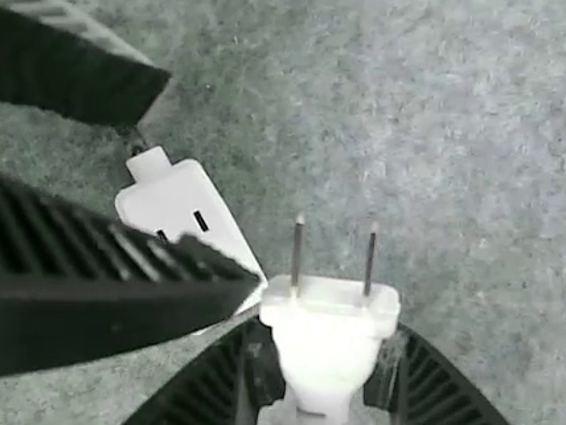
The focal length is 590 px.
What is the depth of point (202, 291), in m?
0.084
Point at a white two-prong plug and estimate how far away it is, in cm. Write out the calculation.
Position in the image: (329, 325)
Endpoints: (261, 315), (375, 362)
Span in the image = sqrt((375 - 261)^2 + (362 - 315)^2) = 123 px
Physical span ≈ 2.3 cm
Distance from the camera = focal length * physical span / span in the image = 590 * 2.3 / 123 = 11.0 cm
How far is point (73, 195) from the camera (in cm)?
18.9
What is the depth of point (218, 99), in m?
0.194
